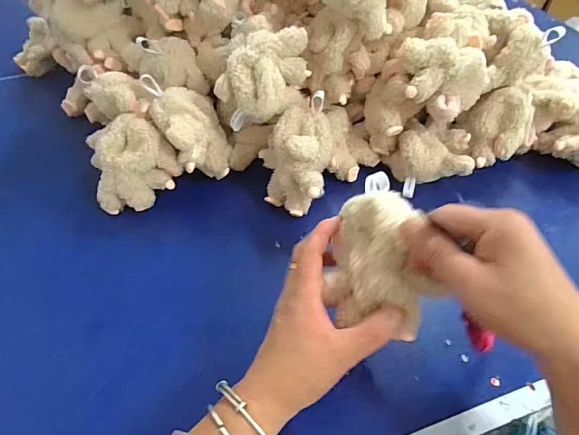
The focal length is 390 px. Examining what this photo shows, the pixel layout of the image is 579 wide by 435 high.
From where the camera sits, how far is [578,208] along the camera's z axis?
0.476m

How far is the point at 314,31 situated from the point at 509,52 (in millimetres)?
227

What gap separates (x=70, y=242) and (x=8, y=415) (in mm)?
189

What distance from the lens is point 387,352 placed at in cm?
37.2

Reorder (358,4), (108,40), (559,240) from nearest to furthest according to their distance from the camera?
(358,4), (559,240), (108,40)

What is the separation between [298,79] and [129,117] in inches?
7.94

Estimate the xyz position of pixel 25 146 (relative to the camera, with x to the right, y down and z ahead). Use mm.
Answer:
(-394, -105, 583)

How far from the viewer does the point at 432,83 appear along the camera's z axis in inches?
17.01

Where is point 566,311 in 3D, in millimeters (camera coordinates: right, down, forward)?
(163, 55, 229)

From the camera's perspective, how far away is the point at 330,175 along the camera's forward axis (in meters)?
0.507

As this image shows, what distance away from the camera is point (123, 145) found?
0.461 m

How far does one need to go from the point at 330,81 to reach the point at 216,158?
0.566 feet

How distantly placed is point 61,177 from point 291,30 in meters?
0.364

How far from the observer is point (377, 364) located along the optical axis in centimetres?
36.8

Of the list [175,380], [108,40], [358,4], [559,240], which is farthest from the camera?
[108,40]

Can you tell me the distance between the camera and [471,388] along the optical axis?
35.2 centimetres

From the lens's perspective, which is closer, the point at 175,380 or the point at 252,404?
the point at 252,404

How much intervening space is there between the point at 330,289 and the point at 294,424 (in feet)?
0.396

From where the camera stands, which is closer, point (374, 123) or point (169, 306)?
point (169, 306)

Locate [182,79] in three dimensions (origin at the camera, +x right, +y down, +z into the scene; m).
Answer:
(-0.138, -0.179, 0.505)

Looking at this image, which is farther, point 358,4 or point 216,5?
point 216,5

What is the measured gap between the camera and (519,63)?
0.453 meters

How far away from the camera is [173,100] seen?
46.0 cm
